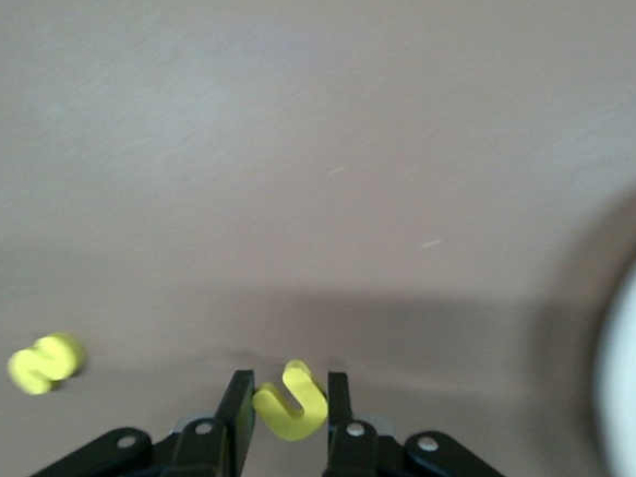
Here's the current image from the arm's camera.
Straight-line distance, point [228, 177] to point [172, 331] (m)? 0.072 metres.
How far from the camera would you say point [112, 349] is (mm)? 186 millimetres.
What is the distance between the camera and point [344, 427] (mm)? 117 millimetres.
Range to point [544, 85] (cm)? 18.6 centimetres.
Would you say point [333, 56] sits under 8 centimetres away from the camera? Nope.
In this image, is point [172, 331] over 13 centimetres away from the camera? Yep.
